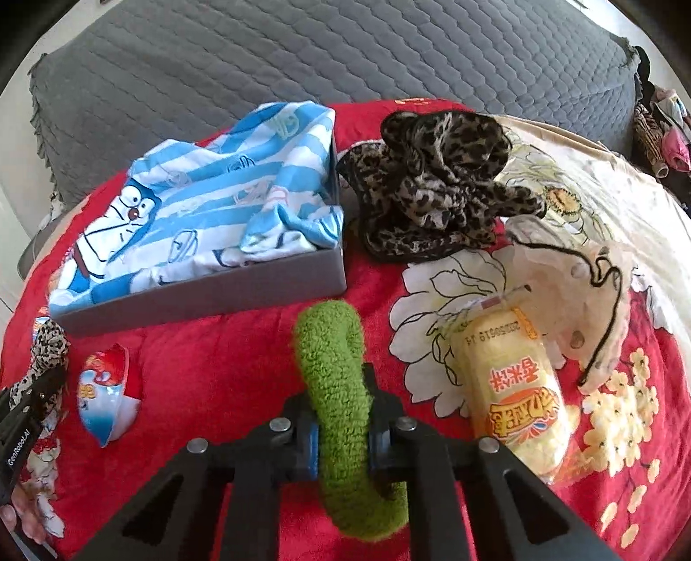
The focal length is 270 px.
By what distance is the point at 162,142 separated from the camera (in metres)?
0.472

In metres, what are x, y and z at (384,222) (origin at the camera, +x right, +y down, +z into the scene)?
(0.022, -0.033, 0.151)

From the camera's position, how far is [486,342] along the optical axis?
0.102 metres

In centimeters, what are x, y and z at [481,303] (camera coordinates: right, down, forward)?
(7.3, 1.1, 13.2)

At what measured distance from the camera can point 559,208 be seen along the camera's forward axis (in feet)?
0.587

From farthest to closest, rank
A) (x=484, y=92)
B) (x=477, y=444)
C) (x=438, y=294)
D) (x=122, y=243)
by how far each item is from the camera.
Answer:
(x=484, y=92) > (x=122, y=243) > (x=438, y=294) > (x=477, y=444)

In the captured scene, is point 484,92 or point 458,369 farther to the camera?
point 484,92

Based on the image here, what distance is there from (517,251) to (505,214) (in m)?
0.047

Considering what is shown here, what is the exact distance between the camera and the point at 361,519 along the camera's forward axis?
5.8 cm

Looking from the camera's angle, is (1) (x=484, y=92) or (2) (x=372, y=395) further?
(1) (x=484, y=92)

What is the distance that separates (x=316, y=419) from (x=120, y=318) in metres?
0.181

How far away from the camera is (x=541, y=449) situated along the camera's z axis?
6.8 cm

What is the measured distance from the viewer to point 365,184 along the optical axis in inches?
5.66

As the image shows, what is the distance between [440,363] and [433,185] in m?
0.086

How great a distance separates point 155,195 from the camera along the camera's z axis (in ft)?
0.943

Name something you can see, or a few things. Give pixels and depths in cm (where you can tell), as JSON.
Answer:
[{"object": "yellow snack pack", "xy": [513, 378], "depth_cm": 8.9}, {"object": "blue-striped cartoon cloth", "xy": [200, 194], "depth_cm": 26.8}, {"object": "fuzzy green ring scrunchie", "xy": [336, 347]}, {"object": "leopard garment", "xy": [439, 185], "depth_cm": 12.0}, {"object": "grey tray", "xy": [215, 288], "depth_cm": 14.1}]

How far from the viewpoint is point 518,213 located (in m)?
0.136

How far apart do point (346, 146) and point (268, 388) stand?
27.9 centimetres
